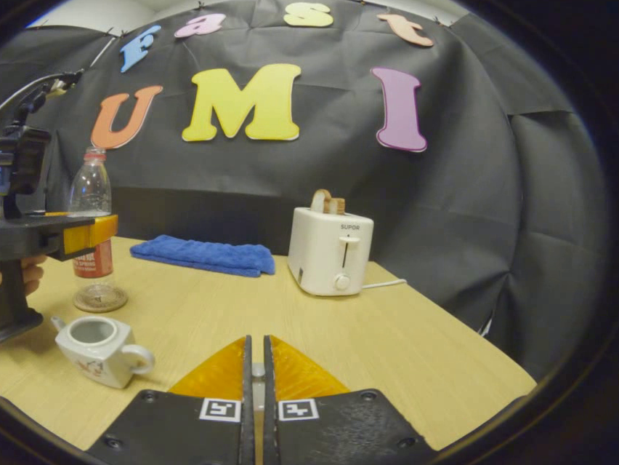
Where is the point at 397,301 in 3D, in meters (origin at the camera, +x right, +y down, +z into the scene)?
(0.187, 0.151, 0.451)

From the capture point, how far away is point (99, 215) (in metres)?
0.209

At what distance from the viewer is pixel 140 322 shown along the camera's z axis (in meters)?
0.239

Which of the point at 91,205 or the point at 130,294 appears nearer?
the point at 91,205

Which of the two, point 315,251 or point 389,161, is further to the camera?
point 389,161

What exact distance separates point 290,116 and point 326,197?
12.40 inches

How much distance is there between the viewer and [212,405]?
2.24 inches

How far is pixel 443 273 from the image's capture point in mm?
678

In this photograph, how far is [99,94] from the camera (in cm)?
53.8

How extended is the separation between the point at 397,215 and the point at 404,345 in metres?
0.461

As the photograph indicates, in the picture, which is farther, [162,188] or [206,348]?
[162,188]

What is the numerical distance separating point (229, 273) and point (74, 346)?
16.21 inches

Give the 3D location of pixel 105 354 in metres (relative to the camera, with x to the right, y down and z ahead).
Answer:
(-0.144, 0.102, 0.105)

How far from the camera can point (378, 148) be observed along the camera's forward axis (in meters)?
0.628

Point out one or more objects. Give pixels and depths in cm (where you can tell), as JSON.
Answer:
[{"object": "folded blue cloth", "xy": [203, 254], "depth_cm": 56.5}, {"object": "wooden table", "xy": [374, 345], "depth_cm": 28.2}, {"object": "coaster", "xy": [101, 300], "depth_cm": 23.2}, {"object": "bottle", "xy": [91, 192], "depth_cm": 20.2}, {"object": "white teapot", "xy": [94, 341]}, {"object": "white toaster", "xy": [330, 250], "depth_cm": 43.6}]

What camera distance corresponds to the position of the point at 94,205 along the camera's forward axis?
0.207 metres

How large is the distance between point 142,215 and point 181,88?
0.534 meters

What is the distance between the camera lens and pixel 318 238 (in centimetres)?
43.5
